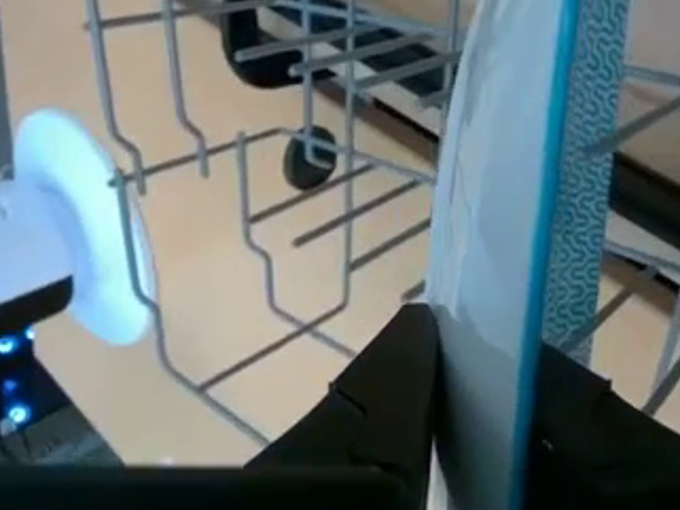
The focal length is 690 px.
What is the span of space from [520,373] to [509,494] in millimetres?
13

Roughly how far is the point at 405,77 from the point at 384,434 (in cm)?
30.9

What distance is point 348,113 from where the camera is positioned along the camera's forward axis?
394 mm

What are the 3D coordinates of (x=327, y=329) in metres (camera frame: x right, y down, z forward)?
(-0.009, 0.058, 0.547)

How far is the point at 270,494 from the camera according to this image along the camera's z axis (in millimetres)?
36

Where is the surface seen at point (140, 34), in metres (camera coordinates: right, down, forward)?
(-0.174, -0.194, 0.603)

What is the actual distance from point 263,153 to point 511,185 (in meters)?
0.461

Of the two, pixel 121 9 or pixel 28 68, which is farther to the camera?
pixel 28 68

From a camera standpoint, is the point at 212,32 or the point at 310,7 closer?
the point at 310,7

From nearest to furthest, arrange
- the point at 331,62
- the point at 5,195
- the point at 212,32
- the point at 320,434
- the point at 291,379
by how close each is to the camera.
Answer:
the point at 320,434
the point at 331,62
the point at 212,32
the point at 291,379
the point at 5,195

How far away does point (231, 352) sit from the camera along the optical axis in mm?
688

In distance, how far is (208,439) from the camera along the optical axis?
2.632 feet

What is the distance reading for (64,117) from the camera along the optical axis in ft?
2.516

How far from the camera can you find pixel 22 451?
3.401m

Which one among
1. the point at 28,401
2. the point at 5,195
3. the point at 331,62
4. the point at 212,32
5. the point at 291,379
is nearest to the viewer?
the point at 331,62

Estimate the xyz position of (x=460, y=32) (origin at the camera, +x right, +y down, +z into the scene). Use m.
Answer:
(0.064, -0.117, 0.352)

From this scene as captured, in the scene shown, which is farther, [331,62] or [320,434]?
[331,62]

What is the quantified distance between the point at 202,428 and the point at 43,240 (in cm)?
27.3

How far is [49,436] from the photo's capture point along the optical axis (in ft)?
11.360

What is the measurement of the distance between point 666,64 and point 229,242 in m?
0.413

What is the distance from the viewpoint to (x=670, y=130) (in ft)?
0.989

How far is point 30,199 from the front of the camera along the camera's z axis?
784 millimetres

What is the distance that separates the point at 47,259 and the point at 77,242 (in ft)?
0.123
